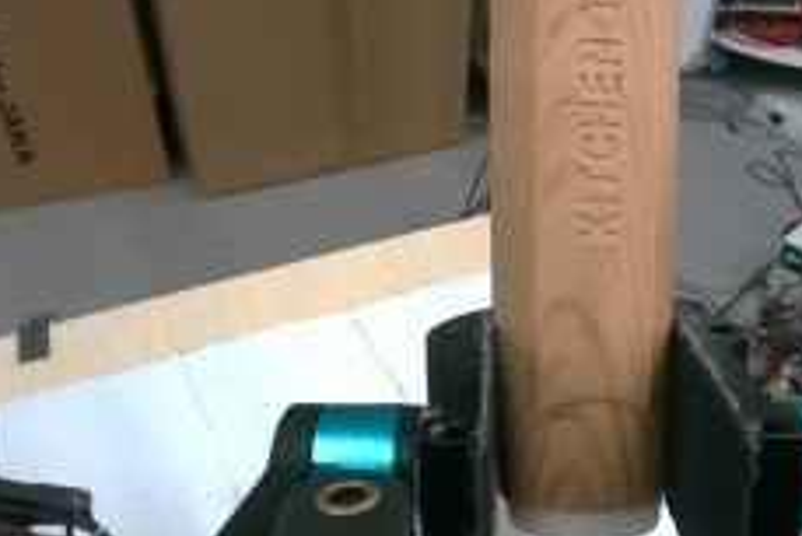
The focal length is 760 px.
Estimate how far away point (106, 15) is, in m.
1.614
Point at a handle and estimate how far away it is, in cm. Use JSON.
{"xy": [586, 82], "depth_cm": 9.0}
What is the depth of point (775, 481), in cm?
7.5
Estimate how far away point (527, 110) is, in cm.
9.2
